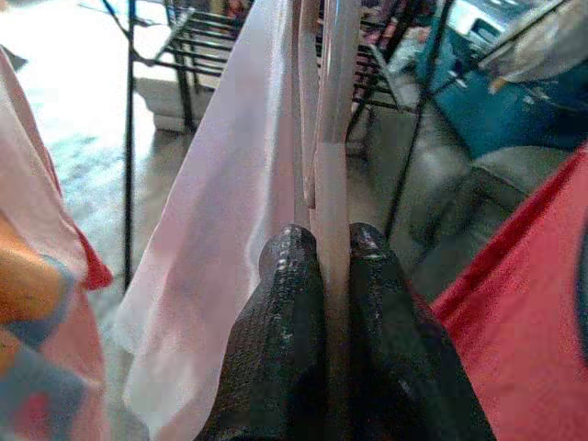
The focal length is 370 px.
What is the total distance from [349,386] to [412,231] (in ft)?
2.722

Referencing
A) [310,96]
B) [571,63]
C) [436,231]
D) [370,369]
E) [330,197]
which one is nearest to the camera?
[370,369]

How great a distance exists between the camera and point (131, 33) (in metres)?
0.647

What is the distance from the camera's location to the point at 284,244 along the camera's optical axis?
0.078 m

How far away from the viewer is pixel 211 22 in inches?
34.71

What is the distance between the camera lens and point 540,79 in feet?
2.177

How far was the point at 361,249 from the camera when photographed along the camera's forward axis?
7.6 cm

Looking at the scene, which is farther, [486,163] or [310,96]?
[486,163]

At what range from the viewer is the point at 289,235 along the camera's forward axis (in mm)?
81

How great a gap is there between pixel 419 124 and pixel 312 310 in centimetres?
80.6

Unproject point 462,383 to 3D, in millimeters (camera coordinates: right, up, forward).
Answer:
(26, -26, 57)

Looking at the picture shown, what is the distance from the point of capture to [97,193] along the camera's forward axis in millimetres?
1082

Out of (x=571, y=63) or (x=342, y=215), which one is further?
(x=571, y=63)

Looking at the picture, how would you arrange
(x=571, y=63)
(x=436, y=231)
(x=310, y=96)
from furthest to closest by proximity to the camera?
(x=436, y=231), (x=571, y=63), (x=310, y=96)

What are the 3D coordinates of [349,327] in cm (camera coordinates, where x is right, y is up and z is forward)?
(1.1, -2.1, 7.0)

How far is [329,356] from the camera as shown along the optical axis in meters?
0.068

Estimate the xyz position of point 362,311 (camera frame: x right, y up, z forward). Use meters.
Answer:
(0.012, -0.017, 0.064)

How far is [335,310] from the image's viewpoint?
71mm

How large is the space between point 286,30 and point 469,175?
2.110 feet

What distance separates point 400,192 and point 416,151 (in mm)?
108

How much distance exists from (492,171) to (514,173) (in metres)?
0.033
